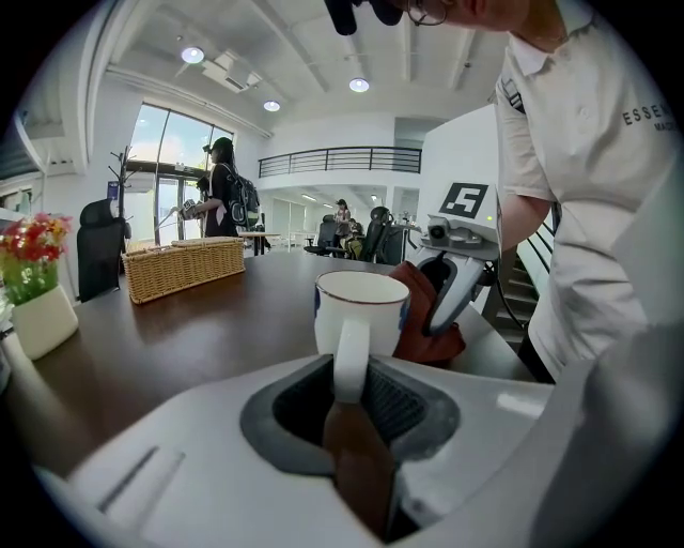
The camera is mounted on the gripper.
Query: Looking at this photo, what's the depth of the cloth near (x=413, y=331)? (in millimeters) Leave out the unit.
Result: 142
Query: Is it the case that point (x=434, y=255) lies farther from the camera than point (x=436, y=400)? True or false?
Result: True
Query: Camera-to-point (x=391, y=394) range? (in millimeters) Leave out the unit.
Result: 64
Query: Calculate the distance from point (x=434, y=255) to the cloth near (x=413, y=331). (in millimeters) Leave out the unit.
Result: 101
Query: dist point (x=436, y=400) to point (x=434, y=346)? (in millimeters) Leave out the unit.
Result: 121
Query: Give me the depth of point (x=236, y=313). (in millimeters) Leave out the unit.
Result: 231
